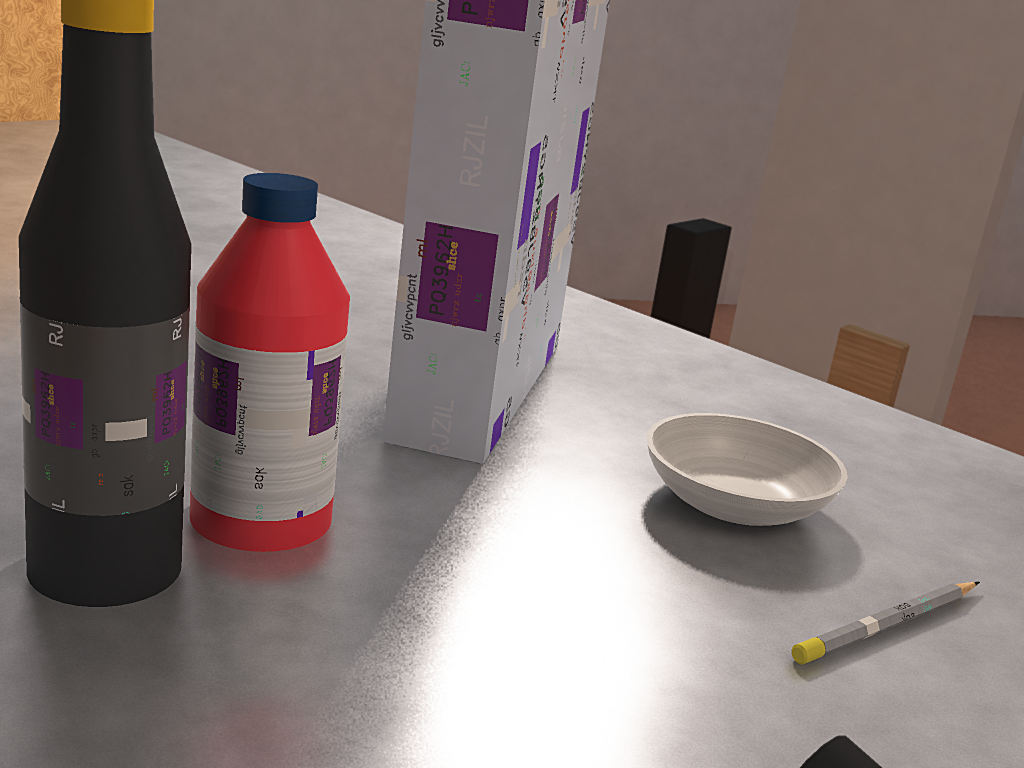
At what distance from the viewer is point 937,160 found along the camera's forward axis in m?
2.437

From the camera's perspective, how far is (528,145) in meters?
0.568

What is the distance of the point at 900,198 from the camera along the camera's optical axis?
2.504 m

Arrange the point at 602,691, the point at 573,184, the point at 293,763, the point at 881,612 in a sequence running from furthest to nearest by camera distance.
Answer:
the point at 573,184 > the point at 881,612 > the point at 602,691 > the point at 293,763

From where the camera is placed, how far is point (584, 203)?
3829 mm

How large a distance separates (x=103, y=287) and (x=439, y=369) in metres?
0.223

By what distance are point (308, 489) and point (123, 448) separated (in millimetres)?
95

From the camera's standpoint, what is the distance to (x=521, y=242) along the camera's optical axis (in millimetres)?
601

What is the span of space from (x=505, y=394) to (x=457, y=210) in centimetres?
11.4

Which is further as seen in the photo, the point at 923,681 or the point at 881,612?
the point at 881,612

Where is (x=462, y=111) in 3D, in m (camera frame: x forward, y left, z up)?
(0.562, 0.023, 0.128)

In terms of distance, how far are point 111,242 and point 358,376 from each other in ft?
1.013

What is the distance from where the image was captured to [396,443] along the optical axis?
0.629m

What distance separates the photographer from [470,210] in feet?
1.895

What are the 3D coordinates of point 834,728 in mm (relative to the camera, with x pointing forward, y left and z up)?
(450, -121, -130)

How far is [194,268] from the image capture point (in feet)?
2.838

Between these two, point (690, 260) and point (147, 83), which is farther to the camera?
point (690, 260)
